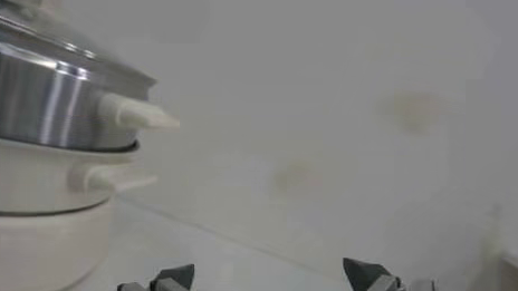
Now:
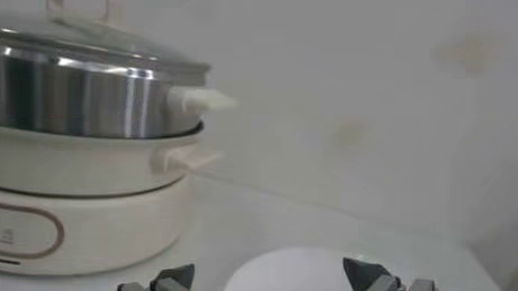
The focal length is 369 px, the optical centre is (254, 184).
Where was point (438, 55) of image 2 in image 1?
[382, 111]
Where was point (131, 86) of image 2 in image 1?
[57, 83]
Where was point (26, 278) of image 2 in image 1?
out of view
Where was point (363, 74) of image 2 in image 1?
[311, 118]
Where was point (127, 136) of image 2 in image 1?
[43, 142]
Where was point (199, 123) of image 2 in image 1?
[133, 142]
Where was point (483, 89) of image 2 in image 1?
[420, 149]
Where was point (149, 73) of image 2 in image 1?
[81, 71]
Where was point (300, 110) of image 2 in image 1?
[245, 147]
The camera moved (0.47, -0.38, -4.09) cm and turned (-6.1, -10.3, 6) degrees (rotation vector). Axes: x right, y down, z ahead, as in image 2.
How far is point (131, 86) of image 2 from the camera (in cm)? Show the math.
In image 1: (57, 83)
Lens distortion: small
Corrected for the turn = (57, 83) rotated by (6.1, 10.3, -6) degrees = (120, 66)
Parallax in y = 66 - 86 = -20 px
Pixels from centre = 66 - 184 = -118 px
Depth = (focal length * move down - pixels from centre * move ahead) / parallax = (369 * (-0.38) - (-118) * (-4.09)) / (-20) = (-140.22 - 482.62) / (-20) = -622.84 / (-20) = 31.1 cm
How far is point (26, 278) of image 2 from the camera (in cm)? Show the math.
In image 1: out of view, so can't triangulate
Depth by eye ~ 35.8 cm
